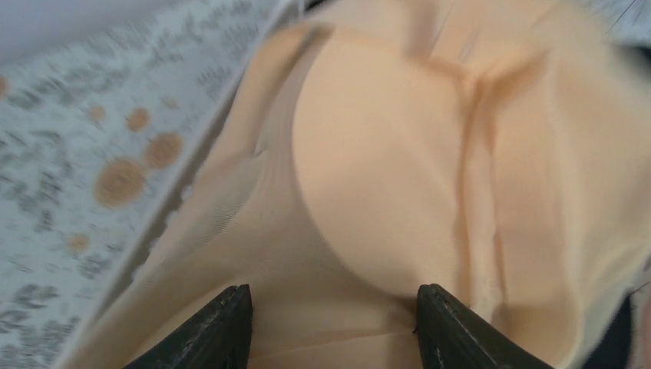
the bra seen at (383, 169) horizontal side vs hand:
right
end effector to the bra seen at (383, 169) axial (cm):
2.4
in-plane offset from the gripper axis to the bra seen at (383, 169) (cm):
1.5 to the right, then 3.2 up
